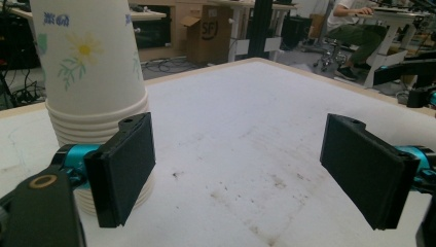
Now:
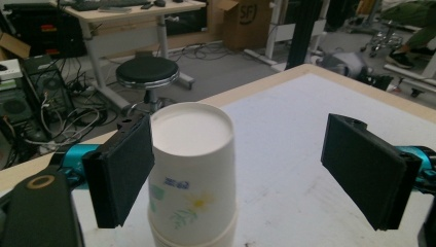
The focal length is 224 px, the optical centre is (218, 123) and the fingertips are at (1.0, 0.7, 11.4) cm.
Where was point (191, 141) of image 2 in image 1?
out of view
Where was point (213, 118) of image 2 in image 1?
out of view
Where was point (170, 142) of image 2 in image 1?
out of view
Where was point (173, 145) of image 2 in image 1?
out of view
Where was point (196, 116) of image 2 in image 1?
out of view
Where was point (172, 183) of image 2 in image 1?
[51, 20]
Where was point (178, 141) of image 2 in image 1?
out of view
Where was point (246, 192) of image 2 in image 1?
[181, 138]
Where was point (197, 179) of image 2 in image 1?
[78, 14]
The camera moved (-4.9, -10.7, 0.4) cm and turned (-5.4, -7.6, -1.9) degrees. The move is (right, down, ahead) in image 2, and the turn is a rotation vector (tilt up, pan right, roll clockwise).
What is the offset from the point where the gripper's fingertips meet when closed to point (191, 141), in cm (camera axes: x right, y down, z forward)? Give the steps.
In image 1: out of view, so can't triangulate
Depth ≈ 12.4 cm
Right of the camera = (x - centre x) · depth / focal length = (191 - 218) · 12.4 / 224 = -1.5 cm
Down from the camera = (y - centre y) · depth / focal length = (141 - 123) · 12.4 / 224 = 1.0 cm
Offset = (right, down, depth) - fingertips = (-1.5, 1.0, 12.4) - (1.0, 0.7, 11.4) = (-2.5, 0.3, 1.0) cm
Is that point where the fingertips would close? maybe
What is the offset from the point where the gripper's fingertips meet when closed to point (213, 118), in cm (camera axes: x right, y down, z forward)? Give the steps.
In image 1: out of view, so can't triangulate
Depth ≈ 14.0 cm
Right of the camera = (x - centre x) · depth / focal length = (213 - 218) · 14.0 / 224 = -0.3 cm
Down from the camera = (y - centre y) · depth / focal length = (118 - 123) · 14.0 / 224 = -0.3 cm
Offset = (right, down, depth) - fingertips = (-0.3, -0.3, 14.0) - (1.0, 0.7, 11.4) = (-1.3, -1.0, 2.6) cm
Is that point where the fingertips would close? no
